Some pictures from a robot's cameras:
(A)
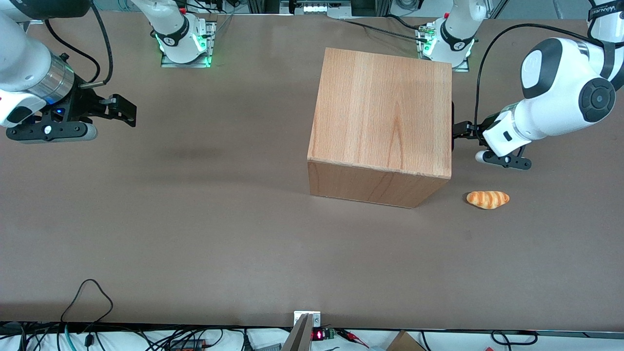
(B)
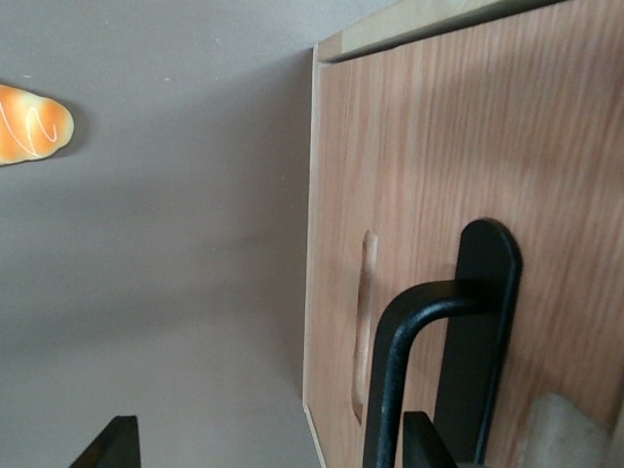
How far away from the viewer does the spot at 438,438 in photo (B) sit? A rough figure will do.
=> The depth is 125 mm.
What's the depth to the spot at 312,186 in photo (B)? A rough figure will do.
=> Roughly 377 mm.
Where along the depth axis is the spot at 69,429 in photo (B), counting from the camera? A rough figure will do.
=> About 402 mm from the camera.
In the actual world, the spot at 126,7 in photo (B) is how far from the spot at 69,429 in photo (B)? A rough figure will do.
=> It comes to 364 mm.
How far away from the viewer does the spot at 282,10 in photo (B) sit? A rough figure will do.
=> Somewhere near 343 mm.
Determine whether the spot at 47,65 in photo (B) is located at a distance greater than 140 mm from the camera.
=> Yes.
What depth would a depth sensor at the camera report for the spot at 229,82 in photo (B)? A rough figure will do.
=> Looks like 349 mm.
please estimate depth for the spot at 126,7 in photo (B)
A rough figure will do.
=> The spot at 126,7 in photo (B) sits about 320 mm away.
